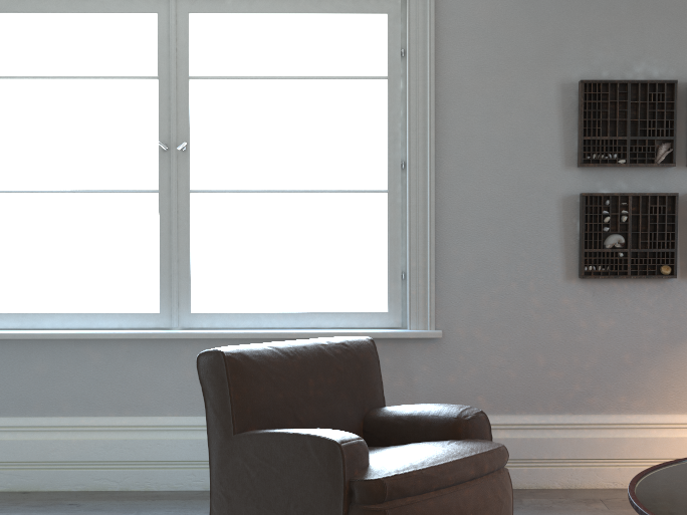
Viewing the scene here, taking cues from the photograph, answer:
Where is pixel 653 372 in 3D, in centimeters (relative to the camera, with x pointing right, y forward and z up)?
(152, 427, -57)

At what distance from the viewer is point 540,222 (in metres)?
4.31

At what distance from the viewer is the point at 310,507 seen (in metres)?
2.84

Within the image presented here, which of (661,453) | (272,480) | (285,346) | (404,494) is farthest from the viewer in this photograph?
(661,453)

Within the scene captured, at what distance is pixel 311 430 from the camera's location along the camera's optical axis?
2.93 meters

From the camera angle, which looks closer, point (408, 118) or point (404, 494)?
point (404, 494)

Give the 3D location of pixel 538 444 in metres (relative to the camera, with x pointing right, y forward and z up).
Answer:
(0.95, 4.26, -0.91)

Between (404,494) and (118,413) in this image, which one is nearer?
(404,494)

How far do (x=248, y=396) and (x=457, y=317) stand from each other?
4.84 feet

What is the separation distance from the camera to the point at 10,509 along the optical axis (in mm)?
4081

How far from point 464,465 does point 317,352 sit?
2.62ft

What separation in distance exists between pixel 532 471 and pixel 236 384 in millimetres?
1798

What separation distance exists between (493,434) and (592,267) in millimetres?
943

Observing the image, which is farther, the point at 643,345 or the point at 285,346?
the point at 643,345

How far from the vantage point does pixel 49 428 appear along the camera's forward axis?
4426mm

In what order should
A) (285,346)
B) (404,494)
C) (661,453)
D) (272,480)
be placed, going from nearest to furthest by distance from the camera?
1. (404,494)
2. (272,480)
3. (285,346)
4. (661,453)

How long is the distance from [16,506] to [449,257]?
2305mm

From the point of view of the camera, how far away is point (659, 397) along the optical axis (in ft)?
14.0

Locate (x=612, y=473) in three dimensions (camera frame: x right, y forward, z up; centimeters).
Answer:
(131, 423, -105)

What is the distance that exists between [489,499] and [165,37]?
2.78 metres

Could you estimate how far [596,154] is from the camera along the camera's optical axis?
424cm

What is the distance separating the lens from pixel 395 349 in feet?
14.3

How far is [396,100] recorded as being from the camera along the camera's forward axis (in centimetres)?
440
